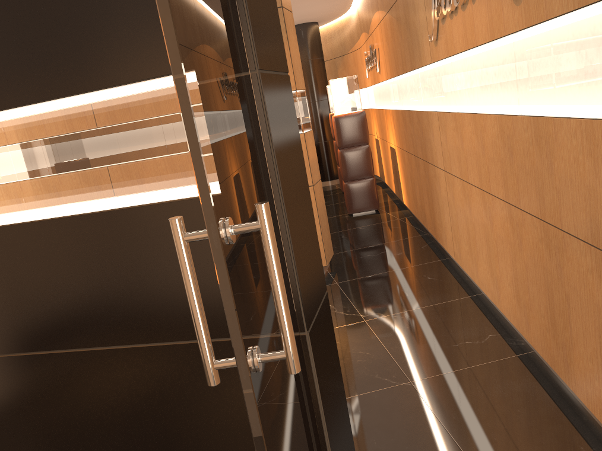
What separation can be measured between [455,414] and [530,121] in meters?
1.54

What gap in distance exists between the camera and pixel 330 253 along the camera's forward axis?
5.51m

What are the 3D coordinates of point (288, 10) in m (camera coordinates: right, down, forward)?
(-0.12, -2.05, 5.00)

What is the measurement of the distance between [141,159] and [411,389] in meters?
2.10

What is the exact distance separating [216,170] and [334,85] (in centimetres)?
687

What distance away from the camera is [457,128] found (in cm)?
394

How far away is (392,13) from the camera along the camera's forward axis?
5.90 m

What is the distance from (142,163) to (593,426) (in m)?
2.34

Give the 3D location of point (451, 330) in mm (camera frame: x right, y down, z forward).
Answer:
(1050, 737, 3673)

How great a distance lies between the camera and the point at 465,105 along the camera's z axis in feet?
11.9

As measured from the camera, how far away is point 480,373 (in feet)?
10.1

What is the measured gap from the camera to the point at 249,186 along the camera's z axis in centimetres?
123

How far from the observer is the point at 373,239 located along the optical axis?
636cm

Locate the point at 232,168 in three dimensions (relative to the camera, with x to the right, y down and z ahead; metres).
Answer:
(-0.14, -0.11, 1.04)

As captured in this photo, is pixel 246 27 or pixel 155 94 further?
pixel 155 94

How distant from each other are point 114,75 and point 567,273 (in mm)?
2088

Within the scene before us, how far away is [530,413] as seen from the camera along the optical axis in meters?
2.64

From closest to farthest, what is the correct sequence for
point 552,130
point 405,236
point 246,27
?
point 246,27, point 552,130, point 405,236

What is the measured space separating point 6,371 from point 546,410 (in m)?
2.50

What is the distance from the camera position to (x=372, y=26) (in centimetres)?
783

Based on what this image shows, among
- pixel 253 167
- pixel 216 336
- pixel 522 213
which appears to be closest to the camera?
pixel 253 167

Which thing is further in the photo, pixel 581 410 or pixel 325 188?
pixel 325 188

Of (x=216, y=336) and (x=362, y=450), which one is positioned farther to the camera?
(x=362, y=450)
